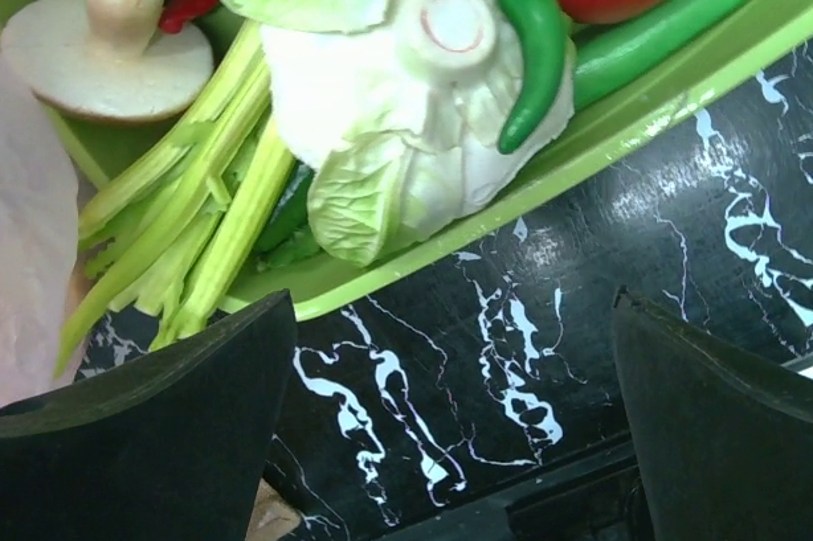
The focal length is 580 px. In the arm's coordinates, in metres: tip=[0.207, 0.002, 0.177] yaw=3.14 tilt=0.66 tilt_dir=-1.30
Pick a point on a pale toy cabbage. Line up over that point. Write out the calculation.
Pale toy cabbage: pixel (389, 40)
Where the gripper would land: (494, 229)
Error right in the image ≈ -0.032 m
Error up in the image ≈ 0.071 m
Image right, in the arm's axes = (cos(yaw), sin(yaw)) = (cos(3.14), sin(3.14)) = (-1.000, 0.002)
Image up, in the arm's axes = (-sin(yaw), cos(yaw)) = (-0.002, -1.000)
Move = error right × image right + error up × image up = -0.032 × (-1.000, 0.002) + 0.071 × (-0.002, -1.000) = (0.032, -0.071) m
New position = tip + move = (0.207, 0.002) + (0.032, -0.071) = (0.239, -0.069) m
Distance to move = √(0.032² + (-0.071)²) = 0.078 m
Lined up to begin with (within 0.02 m)? 0.078 ≥ 0.02, so no
